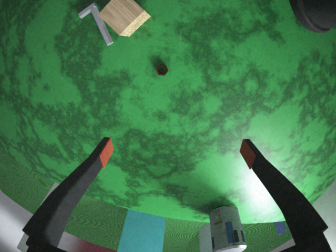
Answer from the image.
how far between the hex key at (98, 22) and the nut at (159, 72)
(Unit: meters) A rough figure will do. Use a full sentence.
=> The 3D distance between the hex key at (98, 22) and the nut at (159, 72) comes to 0.10 m.
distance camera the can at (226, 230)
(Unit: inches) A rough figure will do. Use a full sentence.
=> The can at (226, 230) lies at roughly 10 in from the camera.
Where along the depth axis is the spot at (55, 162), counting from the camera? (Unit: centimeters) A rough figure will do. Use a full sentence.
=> The depth of the spot at (55, 162) is 29 cm.
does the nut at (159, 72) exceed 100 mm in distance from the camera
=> yep
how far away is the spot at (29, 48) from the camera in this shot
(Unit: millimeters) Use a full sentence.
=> The distance from the camera to the spot at (29, 48) is 169 mm.
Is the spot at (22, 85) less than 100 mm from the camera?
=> nope
